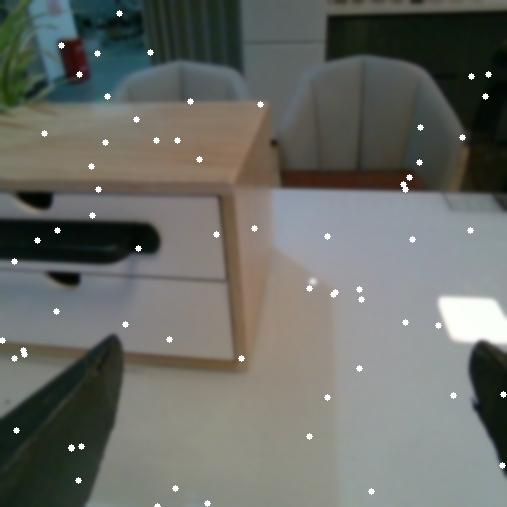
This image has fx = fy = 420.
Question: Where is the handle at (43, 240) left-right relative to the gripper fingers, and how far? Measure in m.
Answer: 0.187 metres to the left

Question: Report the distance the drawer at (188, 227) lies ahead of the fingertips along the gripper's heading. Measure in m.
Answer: 0.235 metres

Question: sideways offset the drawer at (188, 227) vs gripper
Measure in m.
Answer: 0.068 metres to the left

